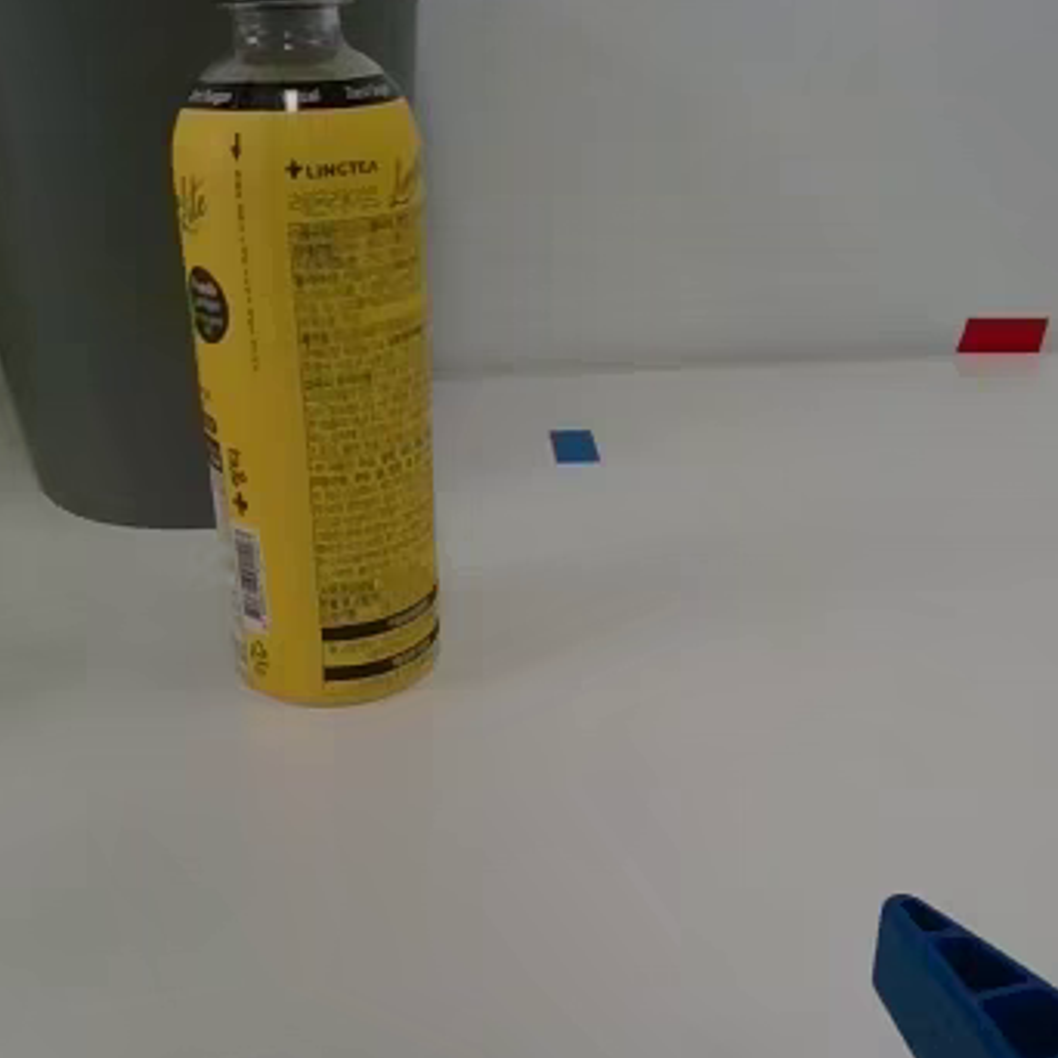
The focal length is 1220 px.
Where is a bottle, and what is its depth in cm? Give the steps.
Position in the image: (295, 190)
Edges: (191, 310), (426, 291)
Apparent size = √((426 − 191)² + (310 − 291)²) = 236 px
Physical size ≈ 6.0 cm
Distance from the camera = focal length × physical size ÷ apparent size = 1220 × 6.0 ÷ 236 = 31.0 cm
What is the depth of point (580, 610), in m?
0.41
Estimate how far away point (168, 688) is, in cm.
36.9
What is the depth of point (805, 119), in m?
0.58
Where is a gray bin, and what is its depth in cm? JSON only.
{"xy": [54, 38], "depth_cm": 37.4}
